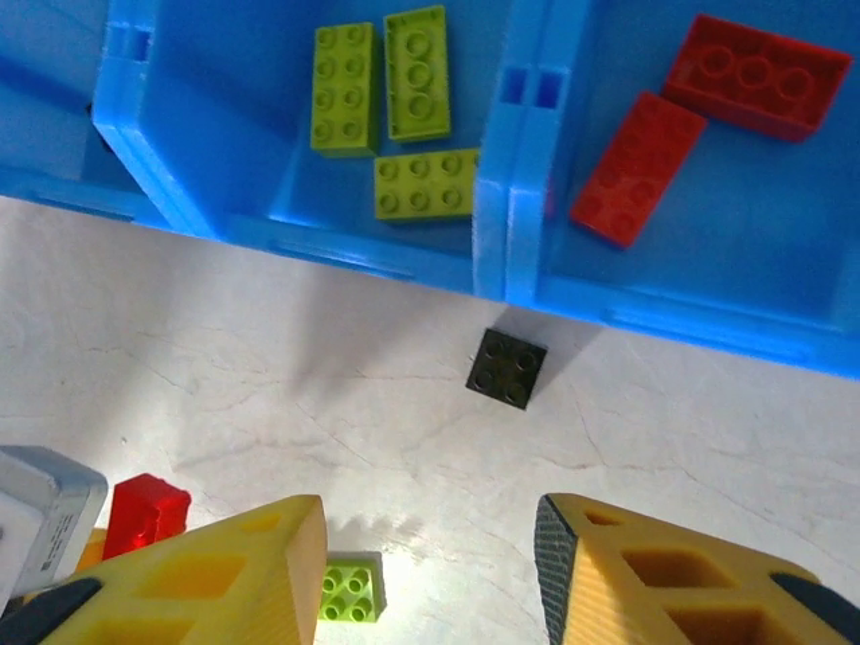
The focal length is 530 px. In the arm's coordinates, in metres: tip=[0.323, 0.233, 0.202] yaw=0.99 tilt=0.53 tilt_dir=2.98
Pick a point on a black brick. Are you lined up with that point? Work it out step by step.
Black brick: pixel (508, 367)
Spot straight below the gripper: (511, 405)
Error right in the picture ≈ -0.001 m
Error up in the picture ≈ 0.018 m
Picture right, in the arm's axes = (cos(yaw), sin(yaw)) = (cos(0.99), sin(0.99)) = (0.549, 0.836)
Picture up, in the arm's axes = (-sin(yaw), cos(yaw)) = (-0.836, 0.549)
Move = error right × picture right + error up × picture up = -0.001 × (0.549, 0.836) + 0.018 × (-0.836, 0.549) = (-0.016, 0.009) m
Goal = tip + move = (0.323, 0.233) + (-0.016, 0.009) = (0.307, 0.242) m
Length of the move = √((-0.016)² + 0.009²) = 0.018 m
Lined up (within 0.02 m)? 0.018 < 0.02, so yes
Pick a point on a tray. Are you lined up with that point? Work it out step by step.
Tray: pixel (511, 202)
Spot straight below the gripper: (511, 405)
Error right in the picture ≈ 0.009 m
Error up in the picture ≈ 0.076 m
Picture right, in the arm's axes = (cos(yaw), sin(yaw)) = (cos(0.99), sin(0.99)) = (0.549, 0.836)
Picture up, in the arm's axes = (-sin(yaw), cos(yaw)) = (-0.836, 0.549)
Move = error right × picture right + error up × picture up = 0.009 × (0.549, 0.836) + 0.076 × (-0.836, 0.549) = (-0.059, 0.049) m
Goal = tip + move = (0.323, 0.233) + (-0.059, 0.049) = (0.264, 0.282) m
Length of the move = √((-0.059)² + 0.049²) = 0.077 m
Lined up (within 0.02 m)? 0.077 ≥ 0.02, so no
